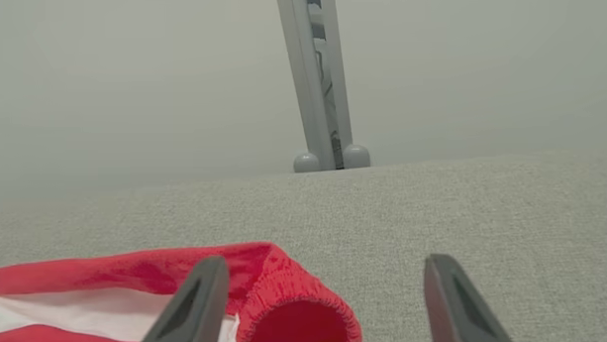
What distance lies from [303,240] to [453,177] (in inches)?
5.38

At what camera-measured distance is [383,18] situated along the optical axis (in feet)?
2.081

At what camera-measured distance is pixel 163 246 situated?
0.342 metres

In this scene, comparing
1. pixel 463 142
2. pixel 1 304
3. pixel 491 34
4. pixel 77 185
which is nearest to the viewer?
pixel 1 304

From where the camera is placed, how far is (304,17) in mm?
645

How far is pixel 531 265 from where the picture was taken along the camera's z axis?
268 mm

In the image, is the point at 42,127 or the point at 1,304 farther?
the point at 42,127

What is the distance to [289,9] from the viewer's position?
2.096 ft

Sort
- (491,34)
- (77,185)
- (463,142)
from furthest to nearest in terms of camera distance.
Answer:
1. (77,185)
2. (463,142)
3. (491,34)

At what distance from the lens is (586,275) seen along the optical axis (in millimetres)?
254

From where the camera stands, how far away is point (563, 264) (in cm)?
26.4

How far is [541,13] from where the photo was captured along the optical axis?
1.985 feet

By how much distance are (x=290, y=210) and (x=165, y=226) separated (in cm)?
9.6

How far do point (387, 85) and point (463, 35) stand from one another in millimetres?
114

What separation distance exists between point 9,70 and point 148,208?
1.494 feet

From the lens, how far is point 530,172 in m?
0.368

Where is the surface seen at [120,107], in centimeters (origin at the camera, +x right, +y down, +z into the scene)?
(-26.5, -8.9, 72.7)

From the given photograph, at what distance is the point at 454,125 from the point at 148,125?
442 millimetres

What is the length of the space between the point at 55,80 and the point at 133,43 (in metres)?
0.137

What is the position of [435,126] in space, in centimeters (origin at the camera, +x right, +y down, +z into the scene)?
(18.4, -6.2, 69.7)

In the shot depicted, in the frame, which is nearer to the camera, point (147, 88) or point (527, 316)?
point (527, 316)

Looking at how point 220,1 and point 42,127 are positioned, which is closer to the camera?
point 220,1

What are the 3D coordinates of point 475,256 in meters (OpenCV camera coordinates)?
(0.101, 0.050, 0.281)
